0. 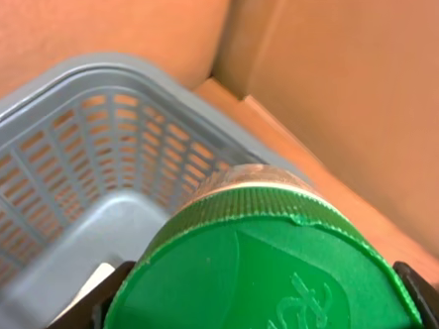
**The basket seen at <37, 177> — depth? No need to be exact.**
35cm

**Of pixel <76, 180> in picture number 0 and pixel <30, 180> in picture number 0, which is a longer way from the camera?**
pixel <76, 180> in picture number 0

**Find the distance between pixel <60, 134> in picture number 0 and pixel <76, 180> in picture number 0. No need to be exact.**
10cm

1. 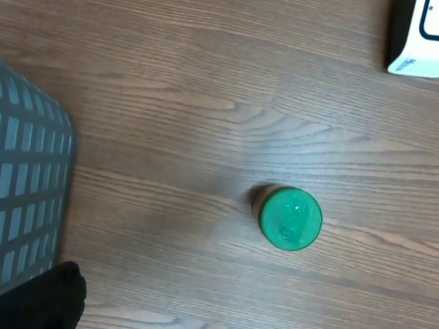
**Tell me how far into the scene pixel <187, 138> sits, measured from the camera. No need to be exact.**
42cm

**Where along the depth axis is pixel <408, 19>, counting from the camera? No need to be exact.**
36cm

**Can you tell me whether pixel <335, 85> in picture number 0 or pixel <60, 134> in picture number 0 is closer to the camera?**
pixel <60, 134> in picture number 0

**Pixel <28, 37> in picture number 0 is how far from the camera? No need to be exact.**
36cm

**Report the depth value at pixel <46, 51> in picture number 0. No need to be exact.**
38cm

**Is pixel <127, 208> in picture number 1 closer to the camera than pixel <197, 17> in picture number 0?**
yes

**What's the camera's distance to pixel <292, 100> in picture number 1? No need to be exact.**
42cm

